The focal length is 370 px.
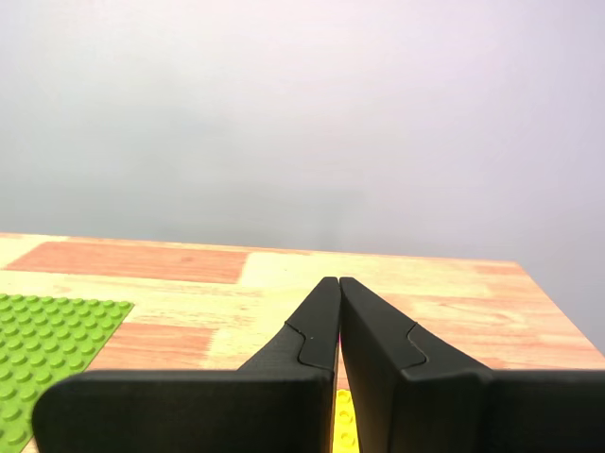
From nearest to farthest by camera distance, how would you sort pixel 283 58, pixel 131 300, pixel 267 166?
pixel 131 300, pixel 283 58, pixel 267 166

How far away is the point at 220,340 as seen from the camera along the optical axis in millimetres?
347

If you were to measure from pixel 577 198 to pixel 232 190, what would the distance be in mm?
915

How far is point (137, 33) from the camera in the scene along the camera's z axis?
866 millimetres

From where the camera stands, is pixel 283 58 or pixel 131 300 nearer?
pixel 131 300

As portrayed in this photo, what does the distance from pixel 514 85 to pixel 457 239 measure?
0.41 metres

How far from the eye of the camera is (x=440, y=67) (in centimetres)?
86.4

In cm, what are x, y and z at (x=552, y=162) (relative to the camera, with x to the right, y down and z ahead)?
(61.9, -16.2, 93.9)

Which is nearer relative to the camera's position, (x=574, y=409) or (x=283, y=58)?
(x=574, y=409)

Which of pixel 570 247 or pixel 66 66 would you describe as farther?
pixel 570 247

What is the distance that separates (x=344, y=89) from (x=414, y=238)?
0.45 metres

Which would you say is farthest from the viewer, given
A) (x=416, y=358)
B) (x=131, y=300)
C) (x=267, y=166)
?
(x=267, y=166)

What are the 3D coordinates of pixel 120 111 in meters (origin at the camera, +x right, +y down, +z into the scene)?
(-0.478, -0.292, 0.941)

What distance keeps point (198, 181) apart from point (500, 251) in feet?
2.83

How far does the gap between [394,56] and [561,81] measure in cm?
39.4

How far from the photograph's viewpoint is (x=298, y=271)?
1.514 feet

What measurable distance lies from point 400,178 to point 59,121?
901mm

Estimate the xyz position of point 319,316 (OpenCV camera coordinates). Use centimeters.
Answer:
(0.2, 1.9, 7.7)

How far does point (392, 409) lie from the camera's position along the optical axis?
2.47 inches

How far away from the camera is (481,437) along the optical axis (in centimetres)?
3.8

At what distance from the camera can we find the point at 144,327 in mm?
358

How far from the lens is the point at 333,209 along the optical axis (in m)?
1.03

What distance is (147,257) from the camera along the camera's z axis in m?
0.48
